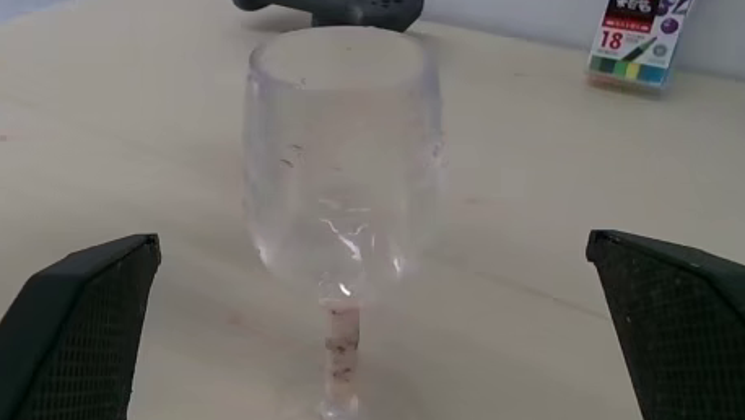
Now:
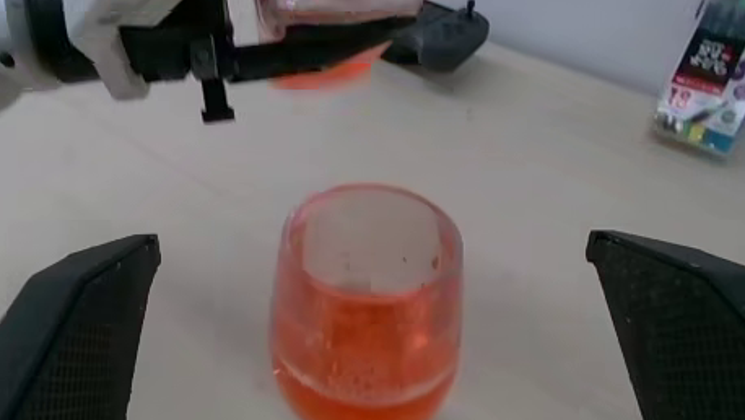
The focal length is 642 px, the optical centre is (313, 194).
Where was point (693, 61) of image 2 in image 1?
[619, 3]
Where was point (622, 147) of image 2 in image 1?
[564, 92]
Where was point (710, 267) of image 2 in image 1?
on the gripper
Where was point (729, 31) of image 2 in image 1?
out of view
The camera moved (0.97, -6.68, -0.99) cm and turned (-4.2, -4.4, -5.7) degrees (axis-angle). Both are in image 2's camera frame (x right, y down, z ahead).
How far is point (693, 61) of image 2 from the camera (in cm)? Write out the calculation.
Match in image 1: (619, 3)
Lens distortion: small
With the camera's turn undone = (619, 3) rotated by (4.2, 4.4, 5.7) degrees = (712, -22)
Parallax in y = -22 − 61 = -83 px
Pixels from centre = -22 − 194 = -216 px
Depth = (focal length × move down − pixels from centre × move ahead) ÷ parallax = (642 × (-6.68) − (-216) × (-0.99)) ÷ (-83) = (-4288.56 − 213.84) ÷ (-83) = -4502.4 ÷ (-83) = 54.2 cm
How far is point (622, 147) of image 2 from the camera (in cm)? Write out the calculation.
Match in image 1: (564, 92)
Lens distortion: small
With the camera's turn undone = (564, 92) rotated by (4.2, 4.4, 5.7) degrees = (638, 68)
Parallax in y = 68 − 147 = -79 px
Pixels from centre = 68 − 194 = -126 px
Depth = (focal length × move down − pixels from centre × move ahead) ÷ parallax = (642 × (-6.68) − (-126) × (-0.99)) ÷ (-79) = (-4288.56 − 124.74) ÷ (-79) = -4413.3 ÷ (-79) = 55.9 cm
